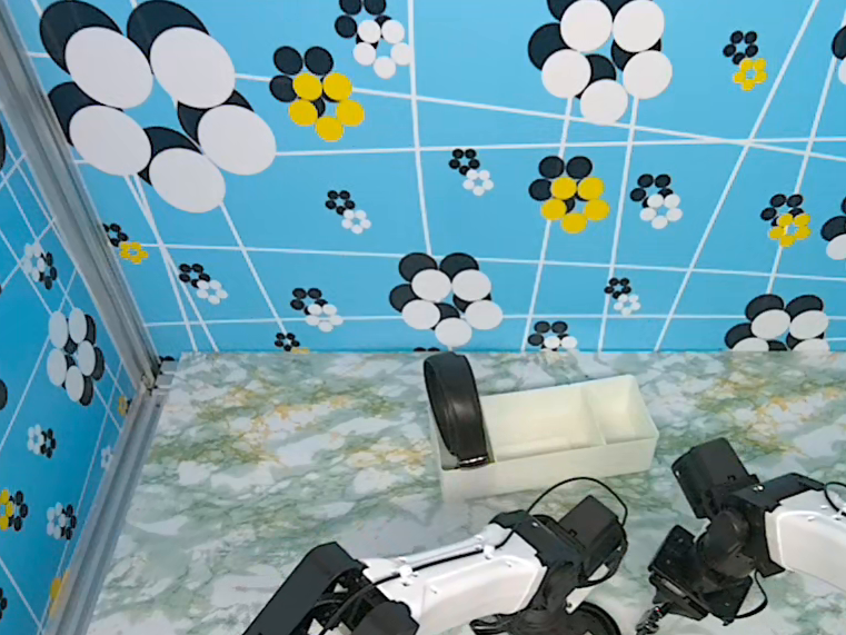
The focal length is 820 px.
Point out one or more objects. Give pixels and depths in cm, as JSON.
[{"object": "long black leather belt", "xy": [460, 429], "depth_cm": 97.5}, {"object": "white compartment storage tray", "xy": [577, 433], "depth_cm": 113.5}]
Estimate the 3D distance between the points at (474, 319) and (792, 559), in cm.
65.9
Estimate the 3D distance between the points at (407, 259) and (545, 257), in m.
0.191
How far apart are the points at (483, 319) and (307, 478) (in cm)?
34.6
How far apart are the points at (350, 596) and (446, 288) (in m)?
0.690
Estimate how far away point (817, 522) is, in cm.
64.5
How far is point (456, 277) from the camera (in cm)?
115.6
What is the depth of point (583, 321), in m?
1.223
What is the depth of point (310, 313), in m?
1.204
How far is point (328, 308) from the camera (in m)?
1.198
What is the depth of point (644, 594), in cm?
99.1
